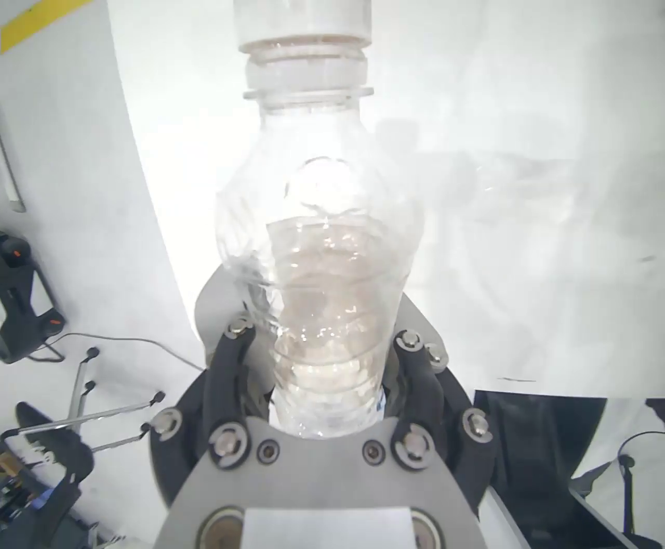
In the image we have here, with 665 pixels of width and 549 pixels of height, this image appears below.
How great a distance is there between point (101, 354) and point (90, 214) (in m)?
0.865

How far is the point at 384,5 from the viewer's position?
148 mm

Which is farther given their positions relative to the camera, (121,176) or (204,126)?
(121,176)

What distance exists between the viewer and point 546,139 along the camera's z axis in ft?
0.515

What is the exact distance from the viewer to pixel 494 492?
56.8 cm

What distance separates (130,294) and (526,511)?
161.2cm

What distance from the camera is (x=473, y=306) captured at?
21.6cm

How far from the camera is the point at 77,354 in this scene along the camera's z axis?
4.746 ft

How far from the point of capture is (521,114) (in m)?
0.155

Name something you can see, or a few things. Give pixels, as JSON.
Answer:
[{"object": "clear plastic bottle", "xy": [316, 208]}]

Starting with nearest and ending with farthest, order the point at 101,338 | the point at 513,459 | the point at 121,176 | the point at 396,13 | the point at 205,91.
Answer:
the point at 396,13
the point at 205,91
the point at 513,459
the point at 121,176
the point at 101,338

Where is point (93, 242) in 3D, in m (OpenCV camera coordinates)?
(-1.061, -0.153, 1.093)

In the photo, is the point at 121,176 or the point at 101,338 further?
the point at 101,338

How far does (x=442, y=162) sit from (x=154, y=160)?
253 millimetres

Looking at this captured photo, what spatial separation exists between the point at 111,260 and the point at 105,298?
248mm

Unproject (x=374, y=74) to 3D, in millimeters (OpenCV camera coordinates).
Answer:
(35, -138, 165)

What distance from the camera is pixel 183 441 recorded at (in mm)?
68

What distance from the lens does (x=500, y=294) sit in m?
0.207
